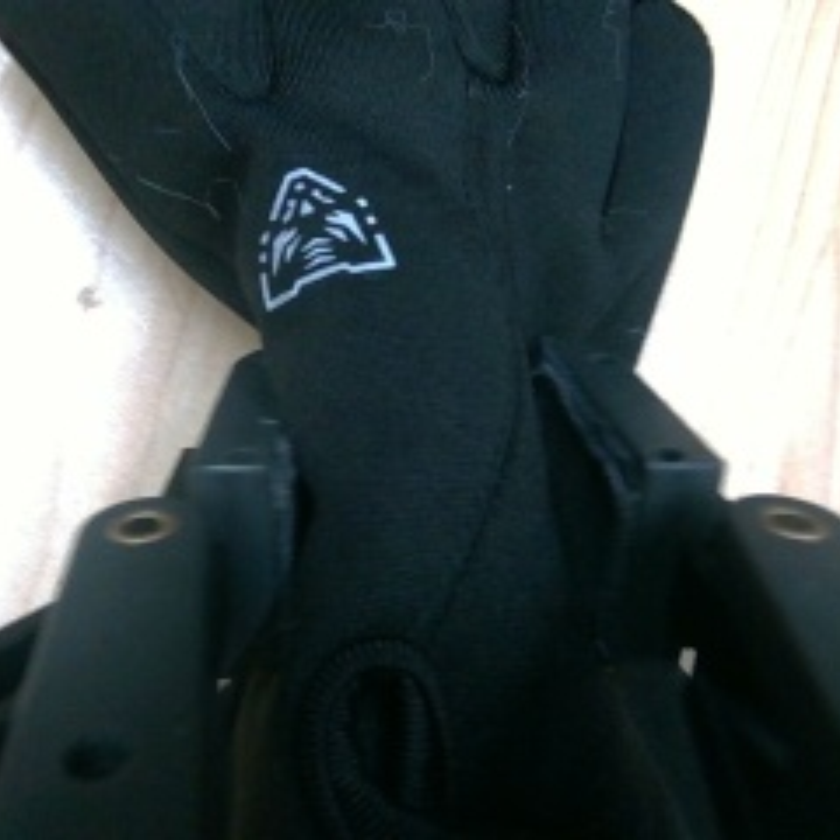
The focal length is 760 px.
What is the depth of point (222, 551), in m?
0.077
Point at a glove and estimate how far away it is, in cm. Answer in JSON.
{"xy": [404, 169], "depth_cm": 9.1}
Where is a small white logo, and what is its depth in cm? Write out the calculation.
Position in the image: (323, 239)
Edges: (261, 247), (370, 209)
Apparent size = √((370 - 261)² + (247 - 209)²) = 115 px
Real size ≈ 1.3 cm
Depth = focal length × real size / apparent size = 760 × 1.3 / 115 = 8.6 cm
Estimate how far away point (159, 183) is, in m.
0.096
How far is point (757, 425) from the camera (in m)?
0.127
